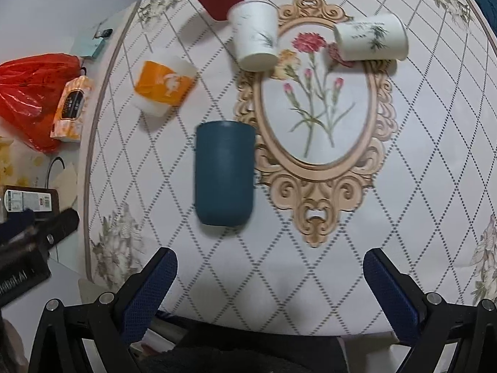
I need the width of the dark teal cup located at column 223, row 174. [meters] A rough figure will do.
I'd put it at 0.06 m.
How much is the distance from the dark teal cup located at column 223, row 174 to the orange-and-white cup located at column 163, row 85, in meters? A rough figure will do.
roughly 0.15 m
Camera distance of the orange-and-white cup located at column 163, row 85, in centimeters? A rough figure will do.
24 cm, roughly.
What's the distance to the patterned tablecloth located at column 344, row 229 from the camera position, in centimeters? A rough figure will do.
That's 25 cm.
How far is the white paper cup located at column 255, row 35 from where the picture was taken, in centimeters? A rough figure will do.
About 23 cm.
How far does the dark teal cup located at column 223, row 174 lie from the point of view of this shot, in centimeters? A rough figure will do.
Close to 22 cm.
